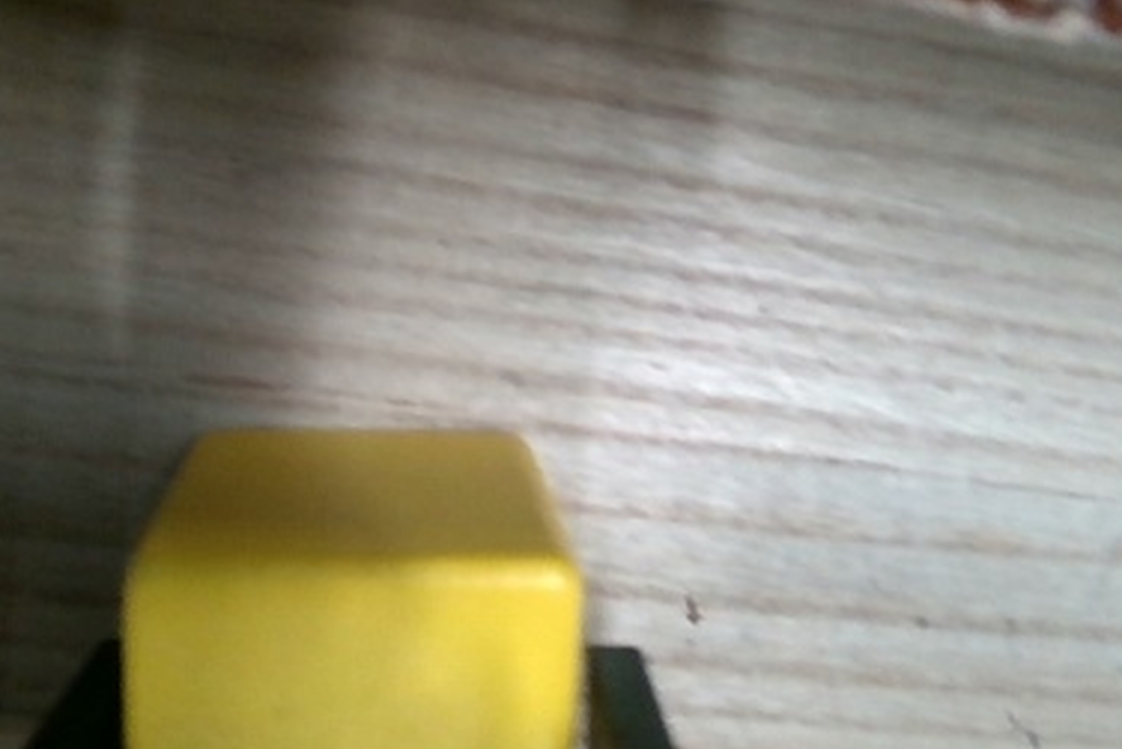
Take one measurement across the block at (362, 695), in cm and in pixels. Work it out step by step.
Physical size ≈ 4.7 cm
Edge pixels: (126, 695), (577, 695)
Apparent size = 577 - 126 = 451 px
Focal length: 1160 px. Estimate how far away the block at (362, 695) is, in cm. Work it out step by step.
Distance from the camera = focal length × physical size / apparent size = 1160 × 4.7 / 451 = 12.1 cm
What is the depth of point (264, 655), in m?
0.120
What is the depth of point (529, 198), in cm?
16.4
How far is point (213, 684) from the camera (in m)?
0.120
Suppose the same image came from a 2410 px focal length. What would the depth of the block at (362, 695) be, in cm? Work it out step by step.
Distance from the camera = focal length × physical size / apparent size = 2410 × 4.7 / 451 = 25.1 cm
